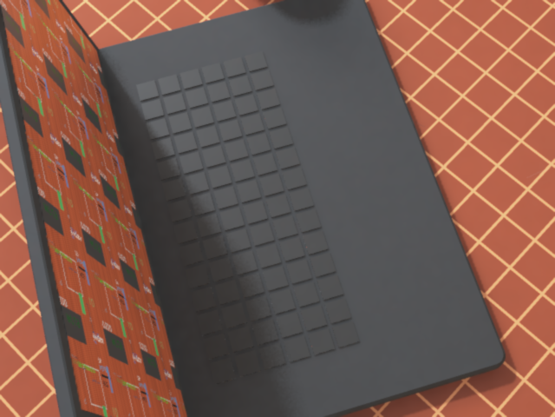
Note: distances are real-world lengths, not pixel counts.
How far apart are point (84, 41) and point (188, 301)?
23.0 cm

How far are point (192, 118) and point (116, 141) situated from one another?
6.6cm

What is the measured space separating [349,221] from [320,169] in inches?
1.96

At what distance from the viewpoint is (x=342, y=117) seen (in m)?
0.718

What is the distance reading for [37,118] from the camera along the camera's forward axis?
1.698ft

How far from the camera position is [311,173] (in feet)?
2.296

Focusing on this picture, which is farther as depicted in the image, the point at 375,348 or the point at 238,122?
the point at 238,122

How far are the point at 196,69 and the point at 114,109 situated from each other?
0.077m

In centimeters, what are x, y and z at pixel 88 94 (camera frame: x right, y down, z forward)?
(-14.3, -8.7, 66.1)

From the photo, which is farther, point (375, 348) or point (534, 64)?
point (534, 64)

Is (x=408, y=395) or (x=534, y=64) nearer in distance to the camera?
(x=408, y=395)

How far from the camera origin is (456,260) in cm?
66.8

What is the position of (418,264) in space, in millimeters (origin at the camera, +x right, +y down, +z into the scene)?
(108, 43, 668)

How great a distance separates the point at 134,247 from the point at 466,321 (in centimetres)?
25.3

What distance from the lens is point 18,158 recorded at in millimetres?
473

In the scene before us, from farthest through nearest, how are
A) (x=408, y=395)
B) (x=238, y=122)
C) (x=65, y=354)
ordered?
(x=238, y=122)
(x=408, y=395)
(x=65, y=354)

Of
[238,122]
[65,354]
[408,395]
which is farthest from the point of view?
[238,122]

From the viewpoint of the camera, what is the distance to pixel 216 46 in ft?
2.455

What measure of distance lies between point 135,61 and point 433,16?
263mm

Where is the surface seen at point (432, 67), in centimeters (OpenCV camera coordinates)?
(13.3, -12.1, 74.7)

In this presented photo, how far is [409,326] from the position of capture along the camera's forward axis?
2.131 ft

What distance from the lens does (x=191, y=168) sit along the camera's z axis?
2.309 feet

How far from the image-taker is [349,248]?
26.55 inches
